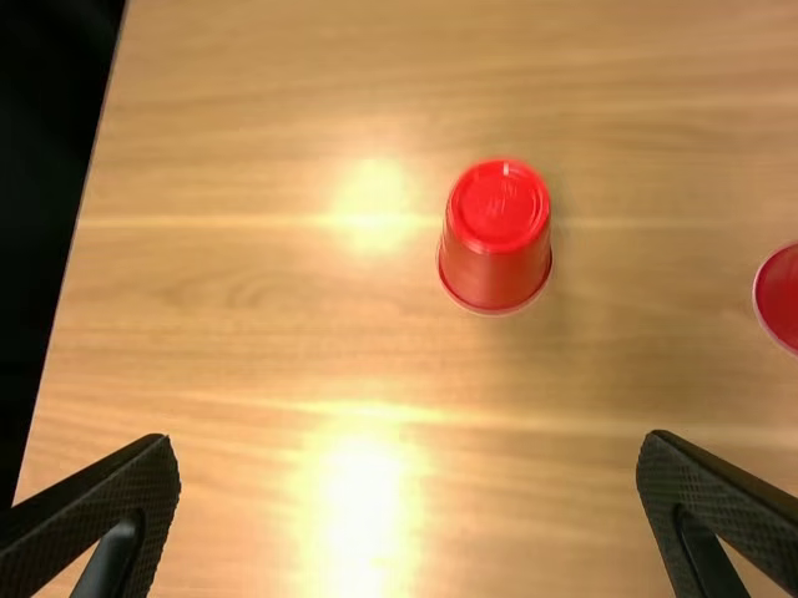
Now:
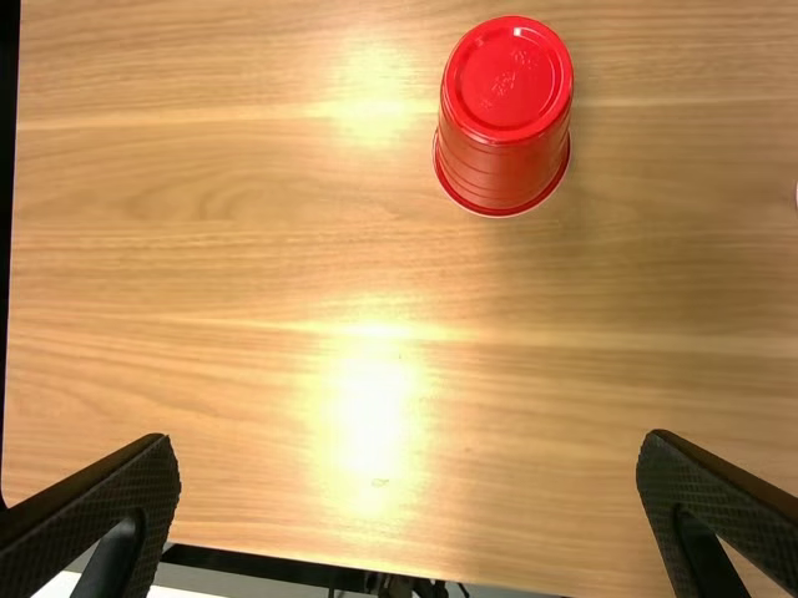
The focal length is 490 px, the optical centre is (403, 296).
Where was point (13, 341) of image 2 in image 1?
[40, 413]
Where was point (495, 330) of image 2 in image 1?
[489, 415]
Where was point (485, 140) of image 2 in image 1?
[480, 250]
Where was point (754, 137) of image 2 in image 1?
[704, 254]
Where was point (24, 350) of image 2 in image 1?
[49, 422]
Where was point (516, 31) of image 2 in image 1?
[505, 170]
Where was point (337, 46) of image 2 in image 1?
[358, 171]
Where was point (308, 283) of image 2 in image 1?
[322, 368]
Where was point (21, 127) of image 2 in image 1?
[82, 224]
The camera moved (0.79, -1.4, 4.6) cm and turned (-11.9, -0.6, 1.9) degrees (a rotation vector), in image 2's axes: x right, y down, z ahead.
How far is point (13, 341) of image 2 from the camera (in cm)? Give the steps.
Same point in image 1: (40, 413)
Lens distortion: small
Corrected for the turn = (40, 413) rotated by (11.9, 0.6, -1.9) degrees = (61, 320)
Parallax in x = 61 − 13 = 48 px
Pixels from centre = 61 − 403 = -342 px
Depth = (focal length × move right − pixels from centre × move ahead) / parallax = (490 × 0.79 − (-342) × 4.6) / 48 = (387.1 − (-1573.2)) / 48 = 1960.3 / 48 = 40.8 cm
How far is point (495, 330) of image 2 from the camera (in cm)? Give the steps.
Same point in image 1: (489, 415)
Lens distortion: small
Corrected for the turn = (489, 415) rotated by (11.9, 0.6, -1.9) degrees = (494, 308)
Parallax in y = 308 − 330 = -22 px
Pixels from centre = 308 − 296 = 12 px
Depth = (focal length × move down − pixels from centre × move ahead) / parallax = (490 × (-1.4) − 12 × 4.6) / (-22) = (-686 − 55.2) / (-22) = -741.2 / (-22) = 33.7 cm
